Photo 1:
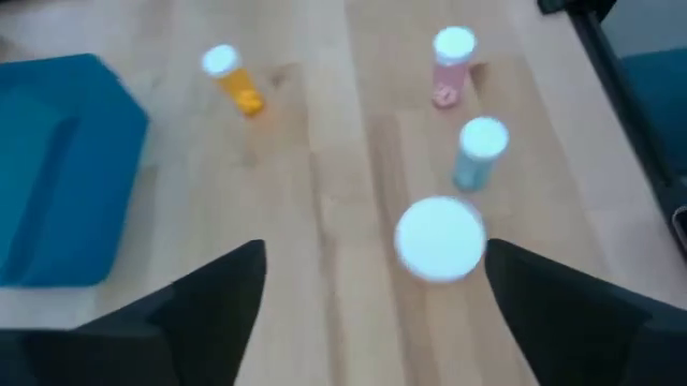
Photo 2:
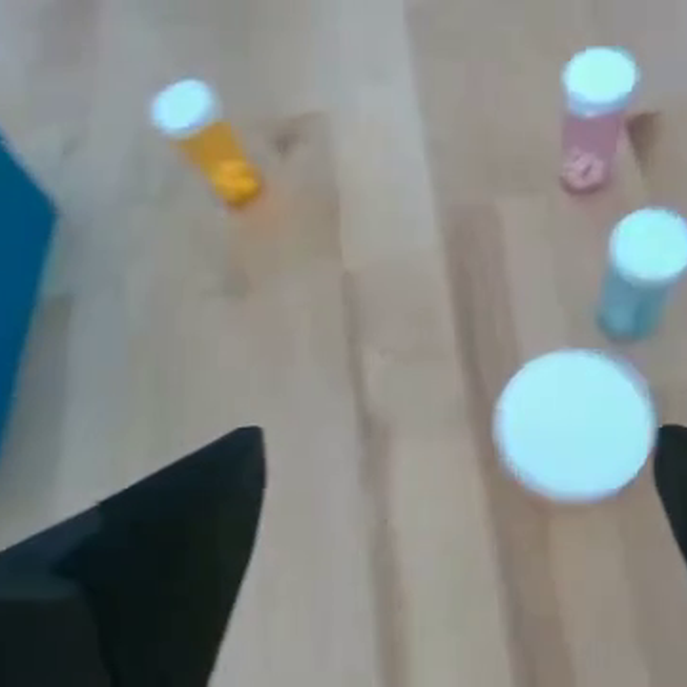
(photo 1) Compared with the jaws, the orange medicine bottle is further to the left in the image.
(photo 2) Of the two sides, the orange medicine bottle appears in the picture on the left.
